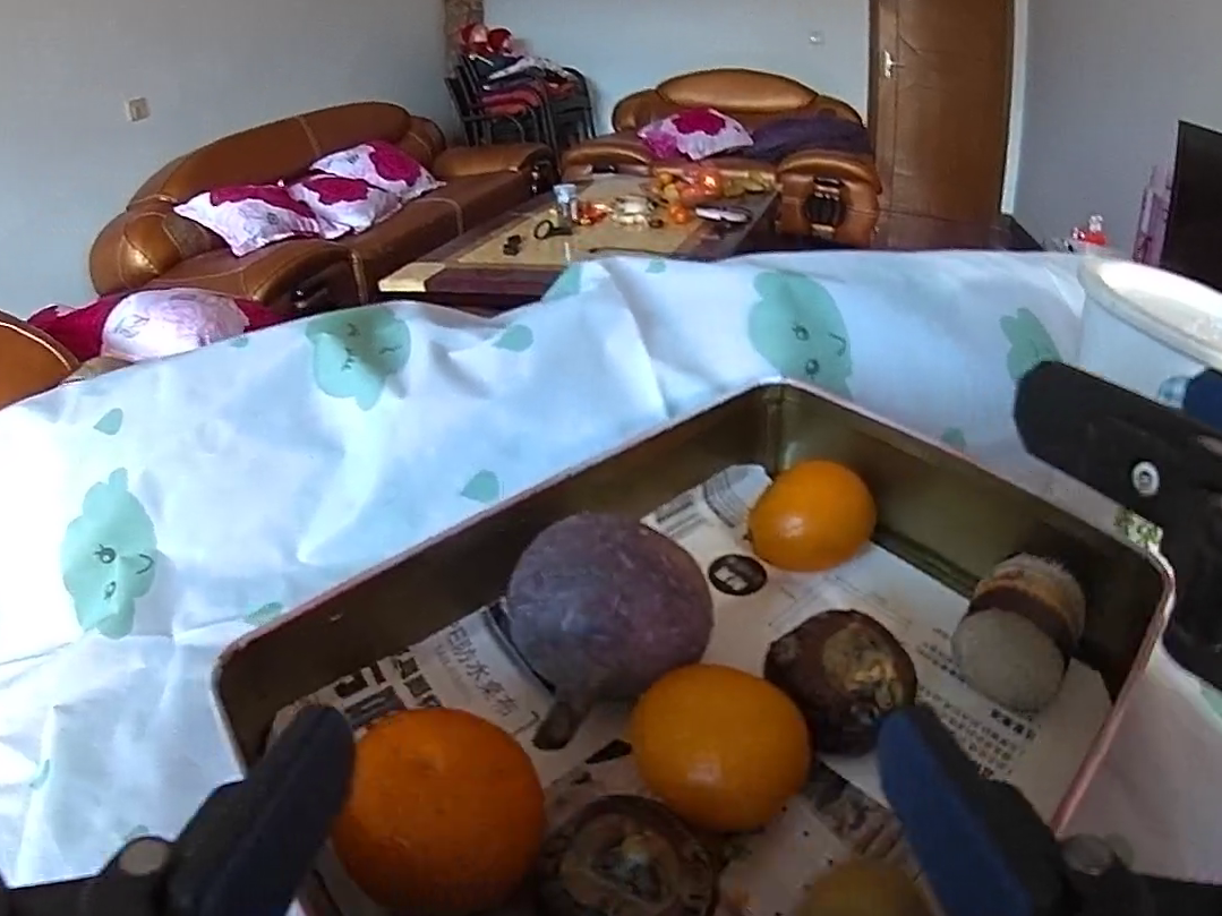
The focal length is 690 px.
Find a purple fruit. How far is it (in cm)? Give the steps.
Pixel: (608, 602)
Opposite edges: (518, 658), (688, 553)
Apparent span = √((688 − 518)² + (658 − 553)²) = 200 px
Physical span ≈ 4.8 cm
Depth = focal length × physical span ÷ apparent span = 690 × 4.8 ÷ 200 = 16.6 cm
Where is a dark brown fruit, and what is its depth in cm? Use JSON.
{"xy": [627, 885], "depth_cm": 11.7}
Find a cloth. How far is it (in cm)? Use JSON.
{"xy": [181, 471], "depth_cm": 21.9}
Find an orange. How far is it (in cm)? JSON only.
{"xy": [438, 812], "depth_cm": 12.1}
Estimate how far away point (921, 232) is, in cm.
338.1
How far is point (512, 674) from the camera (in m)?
0.188
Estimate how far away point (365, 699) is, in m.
0.173
